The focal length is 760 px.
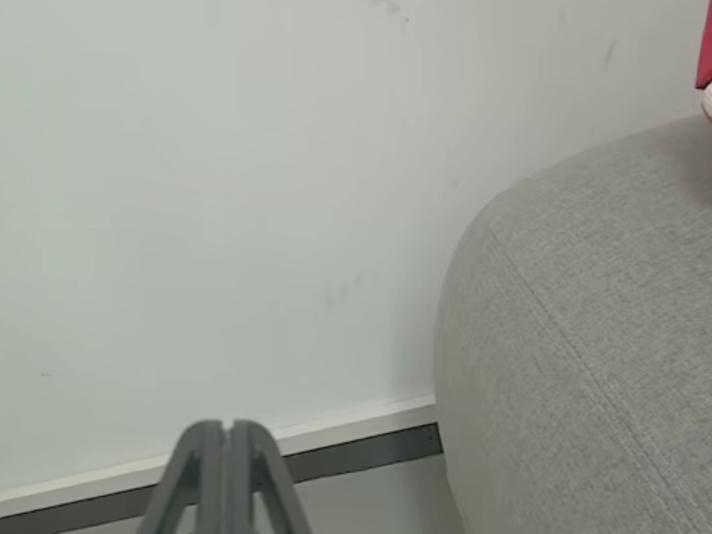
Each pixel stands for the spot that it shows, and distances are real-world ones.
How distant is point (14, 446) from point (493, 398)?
517 mm

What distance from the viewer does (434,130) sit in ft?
2.035

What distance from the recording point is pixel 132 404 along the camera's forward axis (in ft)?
2.265

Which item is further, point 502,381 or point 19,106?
point 19,106

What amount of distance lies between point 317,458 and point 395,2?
16.46 inches

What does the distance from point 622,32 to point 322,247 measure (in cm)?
26.9

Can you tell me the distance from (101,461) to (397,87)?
1.472 ft

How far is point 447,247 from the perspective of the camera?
668 mm

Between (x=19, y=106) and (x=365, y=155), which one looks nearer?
(x=19, y=106)

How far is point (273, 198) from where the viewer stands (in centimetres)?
62.4

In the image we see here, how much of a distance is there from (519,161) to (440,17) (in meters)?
0.130

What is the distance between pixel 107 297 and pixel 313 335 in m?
0.188

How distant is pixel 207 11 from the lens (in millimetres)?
554

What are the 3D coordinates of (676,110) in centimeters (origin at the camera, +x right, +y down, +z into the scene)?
(24.0, -11.6, 64.0)

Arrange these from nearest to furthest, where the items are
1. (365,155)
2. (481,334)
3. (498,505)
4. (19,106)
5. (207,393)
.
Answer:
(498,505) → (481,334) → (19,106) → (365,155) → (207,393)

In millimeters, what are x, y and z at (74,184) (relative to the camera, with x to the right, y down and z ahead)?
(-226, -68, 590)

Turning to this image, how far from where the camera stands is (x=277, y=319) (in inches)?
26.56

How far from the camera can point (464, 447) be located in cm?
45.5

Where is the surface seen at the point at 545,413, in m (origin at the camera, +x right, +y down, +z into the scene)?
(0.084, 0.066, 0.346)

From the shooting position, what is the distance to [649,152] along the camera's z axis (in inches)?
17.72

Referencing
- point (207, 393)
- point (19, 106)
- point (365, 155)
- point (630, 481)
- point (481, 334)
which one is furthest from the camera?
point (207, 393)

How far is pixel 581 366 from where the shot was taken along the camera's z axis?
1.123ft

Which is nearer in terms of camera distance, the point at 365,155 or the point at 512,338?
the point at 512,338
